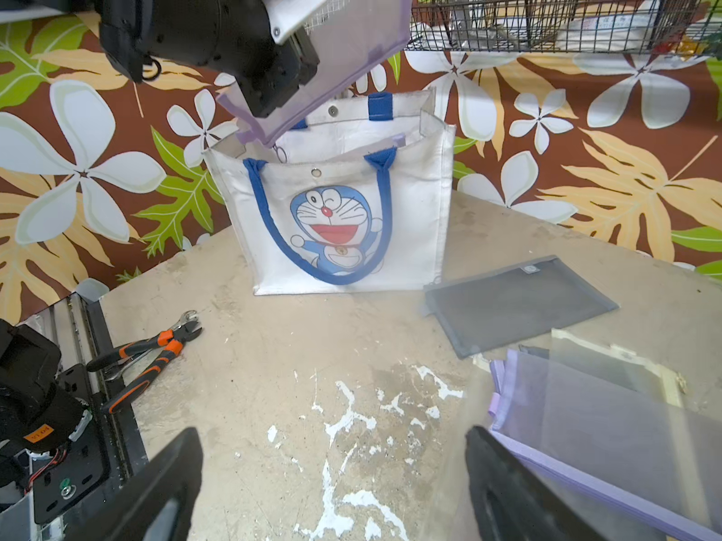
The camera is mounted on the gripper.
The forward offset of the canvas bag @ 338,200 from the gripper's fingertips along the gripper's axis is 328 millimetres.
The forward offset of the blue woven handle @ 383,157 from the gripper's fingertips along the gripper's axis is 286 millimetres.
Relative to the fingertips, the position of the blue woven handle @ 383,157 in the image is higher.
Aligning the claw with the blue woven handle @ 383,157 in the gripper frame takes 53 millimetres right and 43 millimetres up.
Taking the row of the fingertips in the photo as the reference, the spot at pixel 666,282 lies above it.
